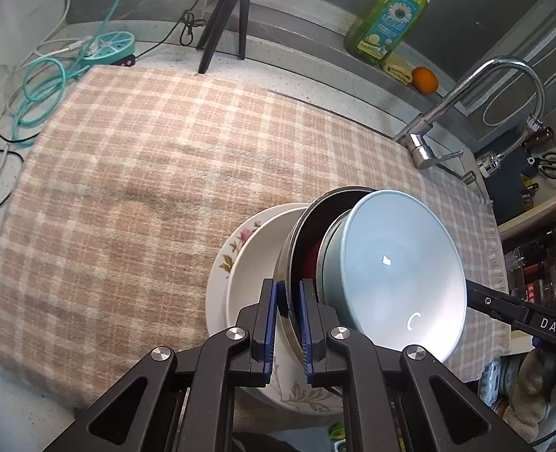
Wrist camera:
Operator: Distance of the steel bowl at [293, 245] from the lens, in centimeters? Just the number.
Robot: 12.2
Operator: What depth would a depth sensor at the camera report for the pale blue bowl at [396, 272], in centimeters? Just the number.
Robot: 13.1
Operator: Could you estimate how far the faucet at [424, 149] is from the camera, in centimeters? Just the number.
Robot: 36.5
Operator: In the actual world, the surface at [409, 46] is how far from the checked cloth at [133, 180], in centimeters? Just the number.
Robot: 70.5
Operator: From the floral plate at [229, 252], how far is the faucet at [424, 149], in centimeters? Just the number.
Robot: 37.7
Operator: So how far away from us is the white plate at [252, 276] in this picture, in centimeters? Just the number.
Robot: 17.8
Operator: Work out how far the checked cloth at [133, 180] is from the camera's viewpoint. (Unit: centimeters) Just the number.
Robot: 21.7
